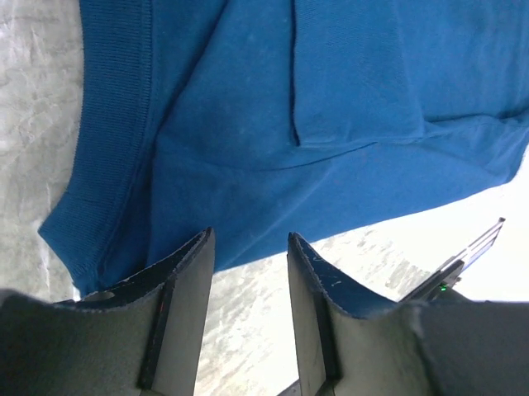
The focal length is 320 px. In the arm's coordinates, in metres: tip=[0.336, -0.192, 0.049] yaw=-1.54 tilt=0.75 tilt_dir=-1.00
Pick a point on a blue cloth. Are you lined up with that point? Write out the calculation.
Blue cloth: pixel (256, 120)
Spot straight below the gripper: (220, 213)
Offset right in the picture ≈ 0.026 m
Offset up in the picture ≈ 0.043 m
Picture right, in the arm's axes = (cos(yaw), sin(yaw)) = (cos(-1.54), sin(-1.54)) = (0.031, -1.000)
Picture up, in the arm's axes = (-sin(yaw), cos(yaw)) = (1.000, 0.031)
Move = offset right × picture right + offset up × picture up = 0.026 × (0.031, -1.000) + 0.043 × (1.000, 0.031) = (0.044, -0.025) m
Target = tip + move = (0.336, -0.192) + (0.044, -0.025) = (0.380, -0.217) m
Length of the move = √(0.044² + (-0.025)²) = 0.051 m
Lined up (within 0.02 m)? 0.051 ≥ 0.02, so no
